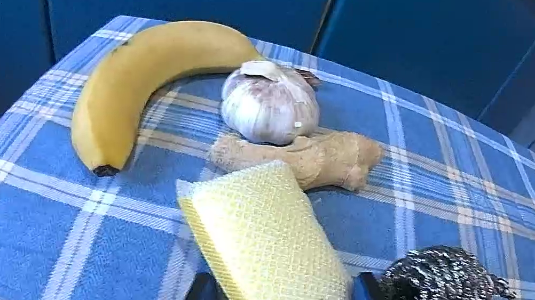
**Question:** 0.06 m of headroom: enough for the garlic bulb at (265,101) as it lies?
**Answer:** Yes.

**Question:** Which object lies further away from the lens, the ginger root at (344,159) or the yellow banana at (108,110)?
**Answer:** The ginger root.

